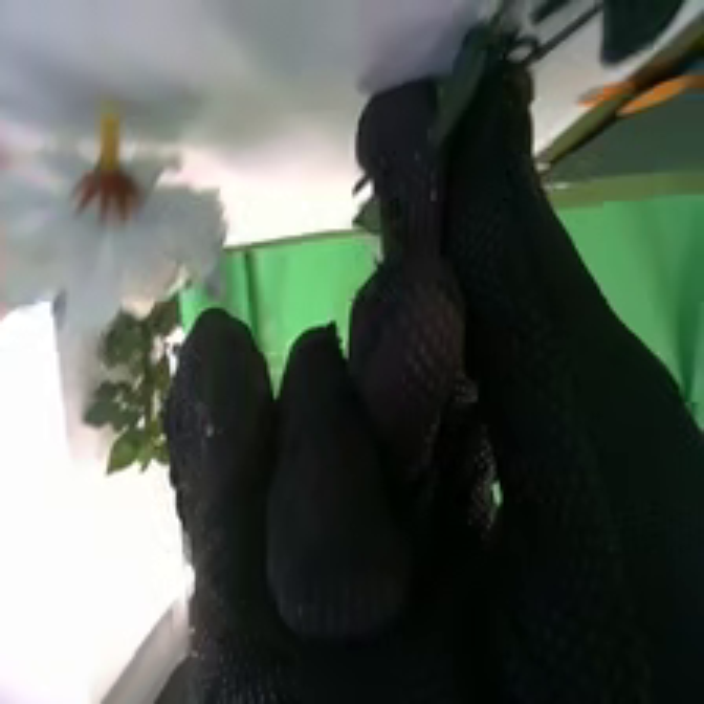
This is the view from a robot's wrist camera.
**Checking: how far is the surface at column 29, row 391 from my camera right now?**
229.1 cm from the camera.

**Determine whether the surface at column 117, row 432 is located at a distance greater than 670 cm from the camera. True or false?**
False.

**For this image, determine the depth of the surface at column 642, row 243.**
I'd estimate 101.0 cm.

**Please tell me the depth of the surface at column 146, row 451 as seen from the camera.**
Roughly 275.0 cm from the viewpoint.

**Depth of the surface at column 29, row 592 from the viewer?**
It's roughly 231.6 cm from the lens.

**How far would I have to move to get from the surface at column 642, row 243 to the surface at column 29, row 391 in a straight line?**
Somewhere around 322.7 cm.

